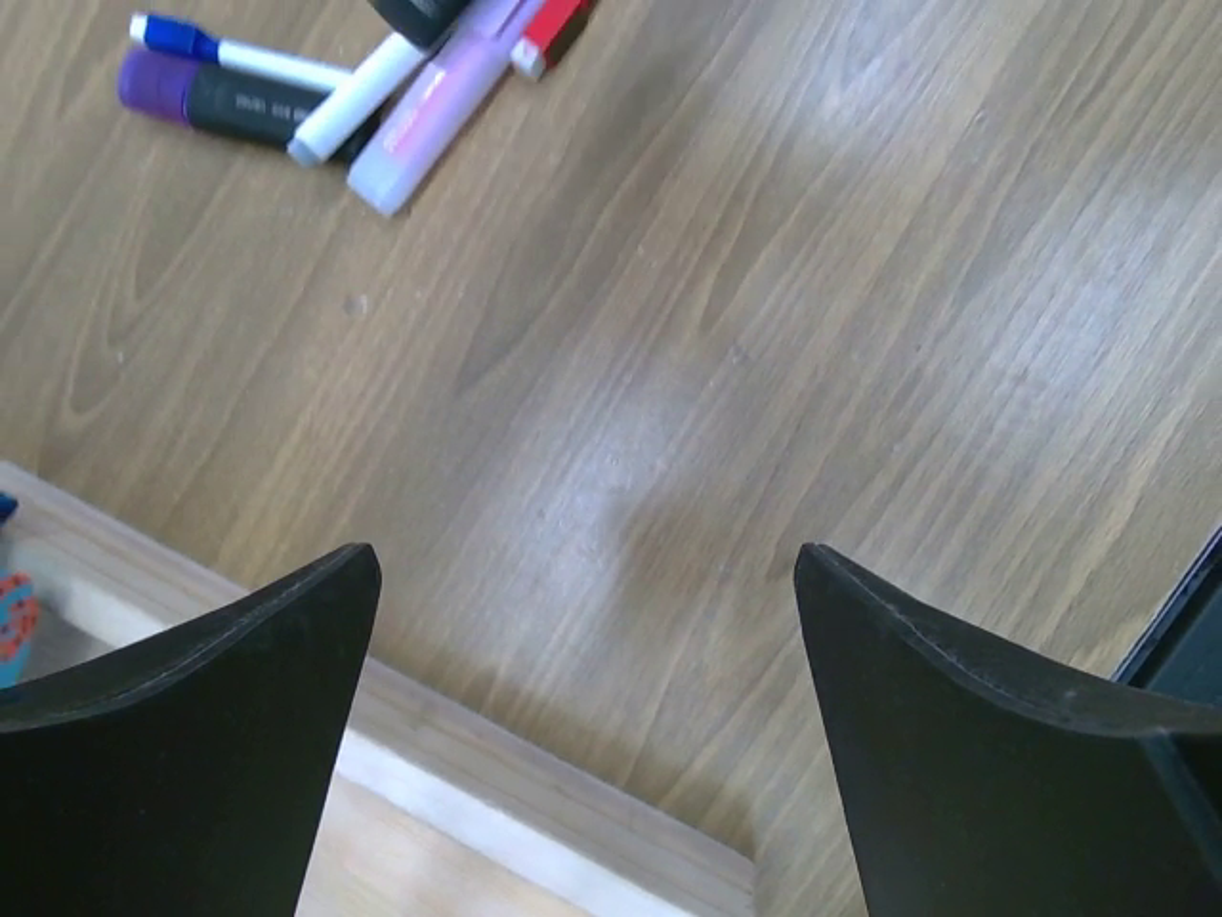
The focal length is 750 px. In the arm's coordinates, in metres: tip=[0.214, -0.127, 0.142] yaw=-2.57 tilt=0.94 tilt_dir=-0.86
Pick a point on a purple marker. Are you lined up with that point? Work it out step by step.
Purple marker: pixel (447, 94)
Going straight down, the gripper lands at: (666, 537)
Gap right in the image ≈ -0.076 m
Gap up in the image ≈ 0.164 m
Image right, in the arm's axes = (cos(yaw), sin(yaw)) = (cos(-2.57), sin(-2.57)) = (-0.841, -0.541)
Image up, in the arm's axes = (-sin(yaw), cos(yaw)) = (0.541, -0.841)
Move = gap right · image right + gap up · image up = -0.076 · (-0.841, -0.541) + 0.164 · (0.541, -0.841) = (0.153, -0.097) m
Target = tip + move = (0.214, -0.127) + (0.153, -0.097) = (0.367, -0.224) m
Length of the move = √(0.153² + (-0.097)²) = 0.181 m
Lined up (within 0.02 m)? 0.181 ≥ 0.02, so no
